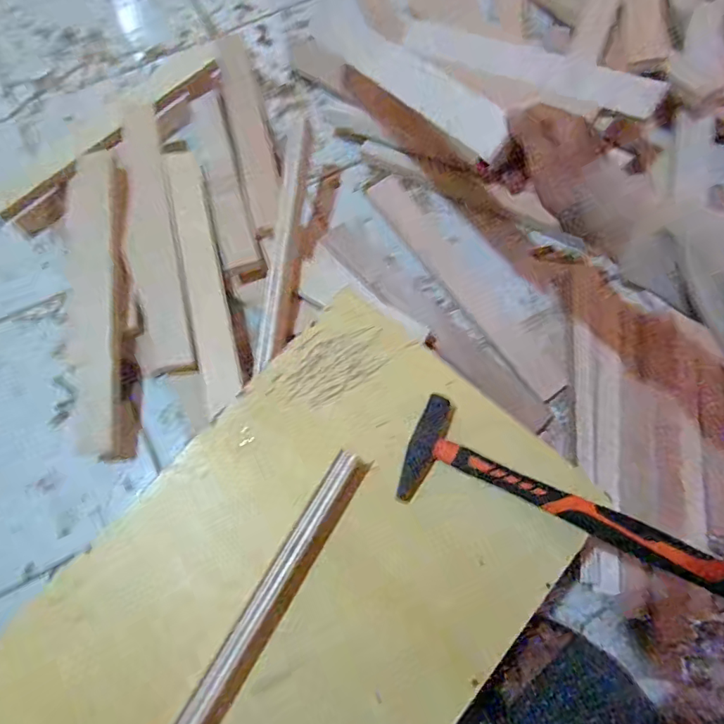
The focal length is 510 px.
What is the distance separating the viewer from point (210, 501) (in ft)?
1.434

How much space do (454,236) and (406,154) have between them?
0.127 metres

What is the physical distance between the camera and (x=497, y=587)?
0.406 meters

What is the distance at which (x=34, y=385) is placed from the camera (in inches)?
22.92

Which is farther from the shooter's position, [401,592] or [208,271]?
[208,271]

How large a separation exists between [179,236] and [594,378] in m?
0.495

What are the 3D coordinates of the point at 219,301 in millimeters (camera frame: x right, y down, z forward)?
(-162, -68, 584)

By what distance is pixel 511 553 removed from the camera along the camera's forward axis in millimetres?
413

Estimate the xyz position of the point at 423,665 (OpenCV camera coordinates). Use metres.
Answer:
(0.048, 0.233, 0.393)

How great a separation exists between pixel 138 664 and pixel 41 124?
70.2 cm

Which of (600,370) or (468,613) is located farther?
(600,370)

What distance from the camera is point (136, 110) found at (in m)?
0.642

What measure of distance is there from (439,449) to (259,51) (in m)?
0.657

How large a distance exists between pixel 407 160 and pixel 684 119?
334 mm

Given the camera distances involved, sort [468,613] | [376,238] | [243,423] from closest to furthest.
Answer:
[468,613], [243,423], [376,238]

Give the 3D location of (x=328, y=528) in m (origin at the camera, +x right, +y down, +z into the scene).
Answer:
(-0.027, 0.133, 0.410)

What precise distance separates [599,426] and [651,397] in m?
0.072

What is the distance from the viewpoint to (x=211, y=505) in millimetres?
436

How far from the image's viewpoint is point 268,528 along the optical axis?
43.8 centimetres

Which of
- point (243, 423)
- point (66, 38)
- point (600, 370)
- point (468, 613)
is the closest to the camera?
point (468, 613)

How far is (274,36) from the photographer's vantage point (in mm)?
762

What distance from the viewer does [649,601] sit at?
51.0 centimetres
